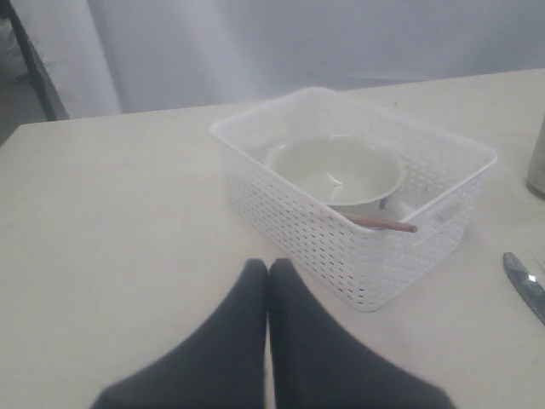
Measure the width of the basket from the image. Roughly is fine.
Answer:
245 mm
What is the distance between the camera and the bowl? Roughly is fine.
Answer:
472 mm
What depth would a depth sensor at the camera report for the stick? Roughly is fine.
Answer:
269 mm
